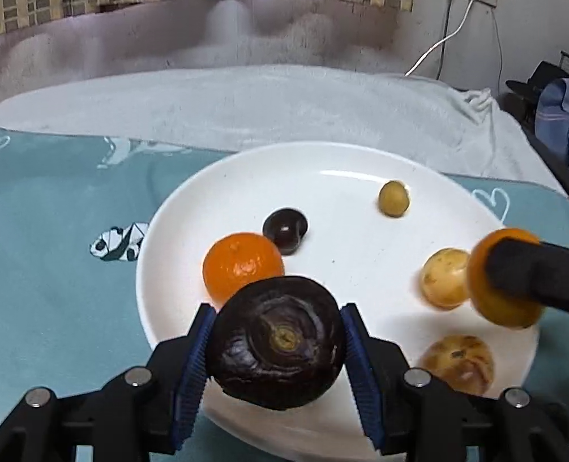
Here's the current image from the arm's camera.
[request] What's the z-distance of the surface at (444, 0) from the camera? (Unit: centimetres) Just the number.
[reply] 84.4
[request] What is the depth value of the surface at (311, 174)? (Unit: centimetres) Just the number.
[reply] 29.4
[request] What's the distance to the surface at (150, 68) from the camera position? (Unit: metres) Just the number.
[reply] 0.887
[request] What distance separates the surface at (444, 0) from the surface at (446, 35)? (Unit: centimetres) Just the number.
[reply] 12.2
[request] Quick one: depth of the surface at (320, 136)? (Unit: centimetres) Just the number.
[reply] 37.9
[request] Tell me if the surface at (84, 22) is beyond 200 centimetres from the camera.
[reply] no
